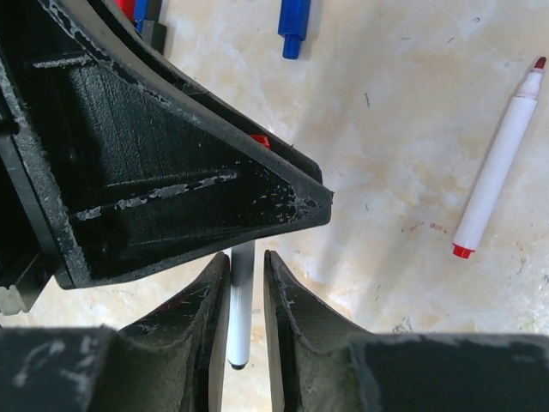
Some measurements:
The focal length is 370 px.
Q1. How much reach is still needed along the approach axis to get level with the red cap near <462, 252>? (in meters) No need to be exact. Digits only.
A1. 0.01

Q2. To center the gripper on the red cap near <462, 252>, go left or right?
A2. right

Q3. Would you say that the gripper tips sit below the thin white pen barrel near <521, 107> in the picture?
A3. yes

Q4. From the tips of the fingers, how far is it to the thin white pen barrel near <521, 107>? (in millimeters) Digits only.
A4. 129

